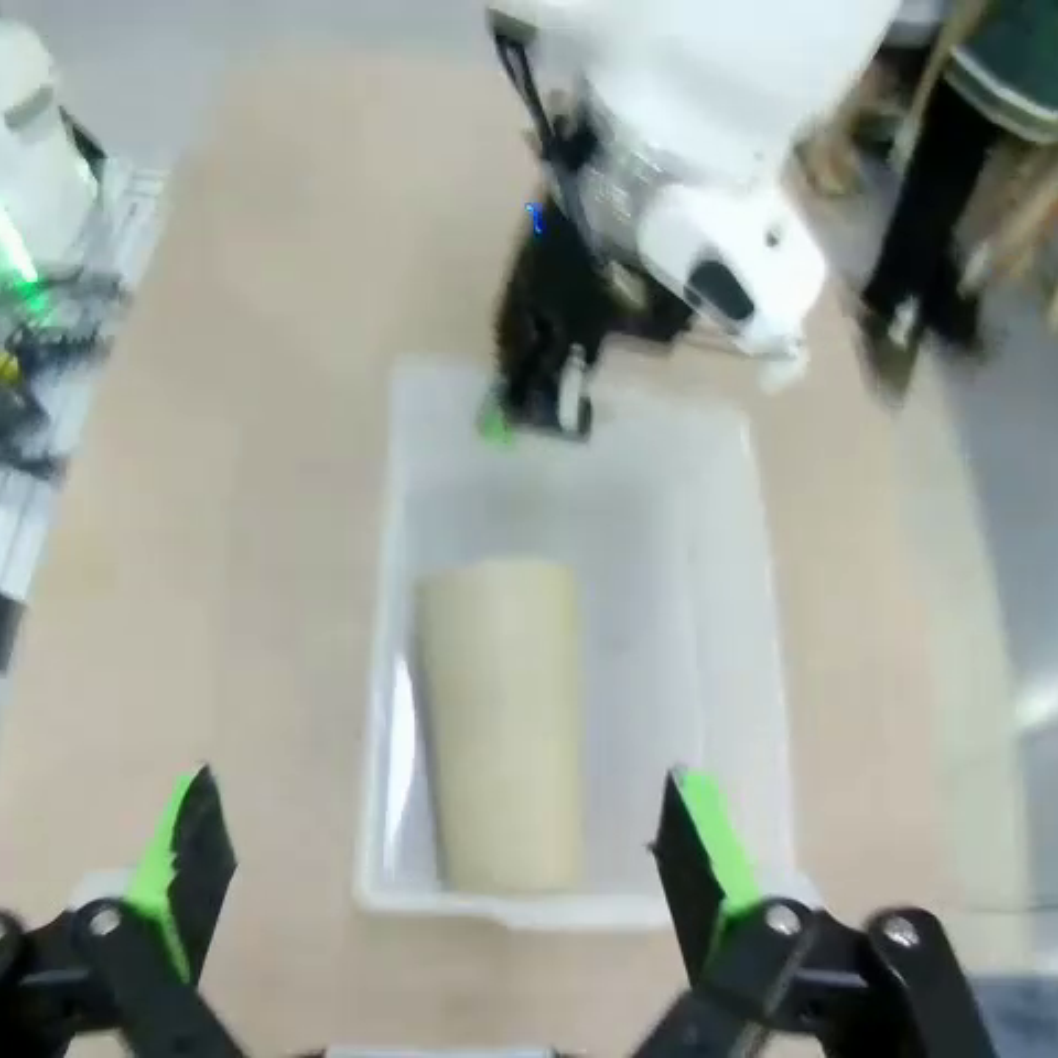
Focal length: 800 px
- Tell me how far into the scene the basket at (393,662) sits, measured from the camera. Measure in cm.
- 45 cm.
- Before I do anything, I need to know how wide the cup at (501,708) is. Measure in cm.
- 8 cm.
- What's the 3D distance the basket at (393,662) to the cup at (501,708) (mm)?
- 100 mm.
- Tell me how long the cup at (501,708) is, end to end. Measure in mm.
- 159 mm.
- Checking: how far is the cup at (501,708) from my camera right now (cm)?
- 36 cm.
